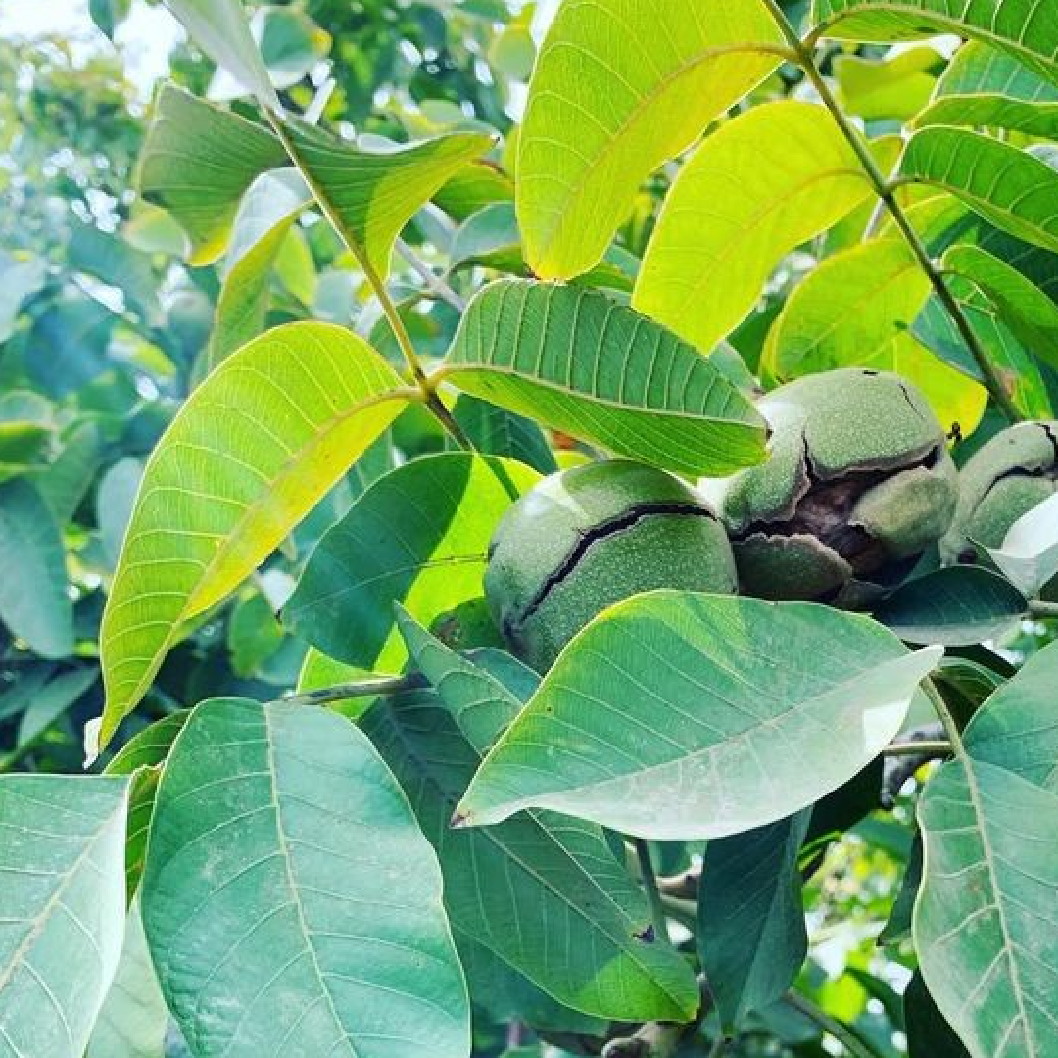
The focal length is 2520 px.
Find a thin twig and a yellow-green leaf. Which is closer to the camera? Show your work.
Thin twig: at (886, 196), depth: about 55.0 cm
Yellow-green leaf: at (236, 484), depth: about 48.0 cm
Comparison: 48.0 < 55.0
Closer to the camera: yellow-green leaf
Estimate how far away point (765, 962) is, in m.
0.53
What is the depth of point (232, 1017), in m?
0.41
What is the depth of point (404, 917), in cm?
42.5
